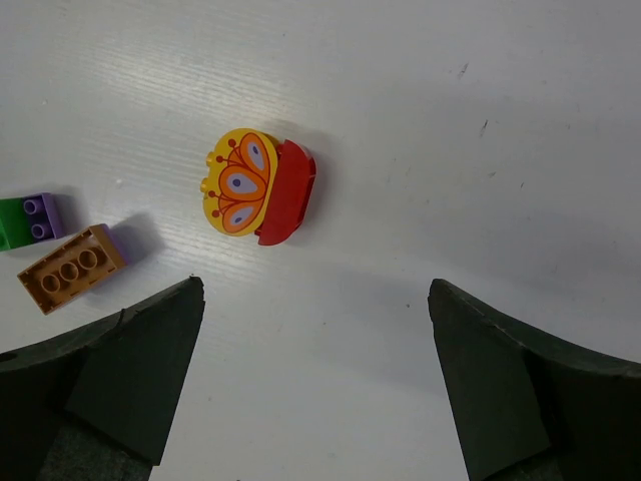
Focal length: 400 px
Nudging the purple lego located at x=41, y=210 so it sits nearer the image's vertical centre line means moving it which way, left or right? right
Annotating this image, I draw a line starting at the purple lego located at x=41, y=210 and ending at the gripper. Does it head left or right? right
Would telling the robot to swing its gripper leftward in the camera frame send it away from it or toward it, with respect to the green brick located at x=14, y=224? toward it
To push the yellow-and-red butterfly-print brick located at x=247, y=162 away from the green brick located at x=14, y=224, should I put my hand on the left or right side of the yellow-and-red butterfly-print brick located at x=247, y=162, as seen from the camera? left
